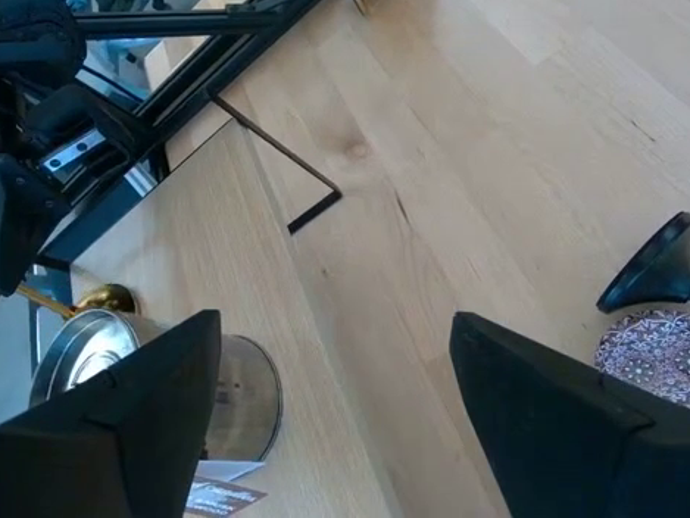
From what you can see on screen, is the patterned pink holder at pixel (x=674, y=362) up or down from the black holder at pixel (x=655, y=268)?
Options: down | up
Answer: down
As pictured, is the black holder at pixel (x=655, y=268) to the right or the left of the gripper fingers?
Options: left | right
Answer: right
